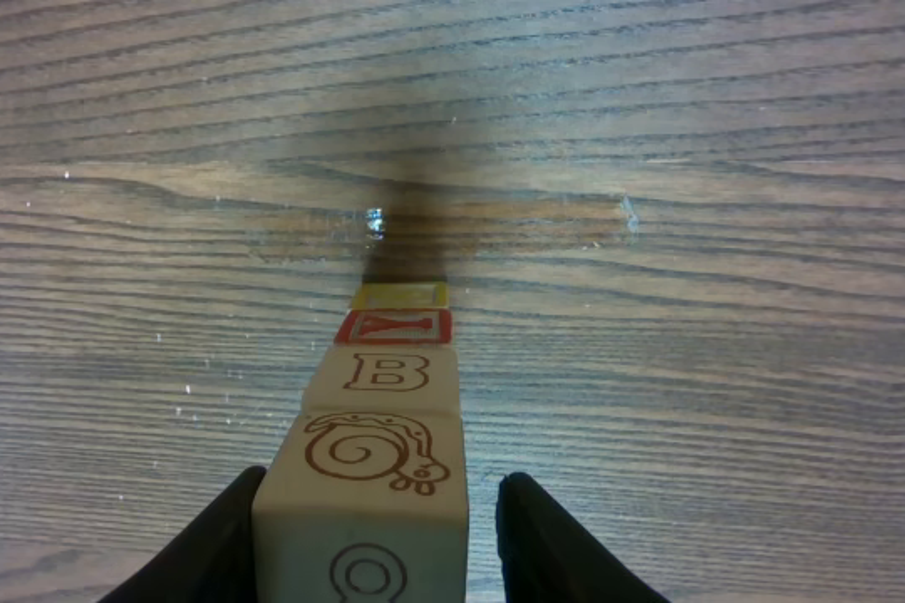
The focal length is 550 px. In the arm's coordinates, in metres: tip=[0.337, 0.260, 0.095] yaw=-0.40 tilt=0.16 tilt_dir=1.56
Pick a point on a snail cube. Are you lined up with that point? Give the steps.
Snail cube: at (362, 503)
Spot straight below the gripper: (399, 498)
Offset right in the picture ≈ -0.005 m
Offset up in the picture ≈ 0.011 m
Picture right, in the arm's axes = (cos(yaw), sin(yaw)) = (cos(-0.40), sin(-0.40)) = (0.921, -0.389)
Picture up, in the arm's axes = (-sin(yaw), cos(yaw)) = (0.389, 0.921)
Move = offset right · picture right + offset up · picture up = -0.005 · (0.921, -0.389) + 0.011 · (0.389, 0.921) = (0.000, 0.012) m
Goal = tip + move = (0.337, 0.260) + (0.000, 0.012) = (0.337, 0.272) m
Length of the move = √(0.000² + 0.012²) = 0.012 m
Lined up (within 0.02 m)? 0.012 < 0.02, so yes
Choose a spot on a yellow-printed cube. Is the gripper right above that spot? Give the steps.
Yellow-printed cube: at (381, 295)
Spot straight below the gripper: (399, 498)
Offset right in the picture ≈ -0.013 m
Offset up in the picture ≈ 0.013 m
Picture right, in the arm's axes = (cos(yaw), sin(yaw)) = (cos(-0.40), sin(-0.40)) = (0.921, -0.389)
Picture up, in the arm's axes = (-sin(yaw), cos(yaw)) = (0.389, 0.921)
Move = offset right · picture right + offset up · picture up = -0.013 · (0.921, -0.389) + 0.013 · (0.389, 0.921) = (-0.007, 0.017) m
Goal = tip + move = (0.337, 0.260) + (-0.007, 0.017) = (0.330, 0.277) m
Length of the move = √((-0.007)² + 0.017²) = 0.018 m
Lined up (within 0.02 m)? 0.018 < 0.02, so yes
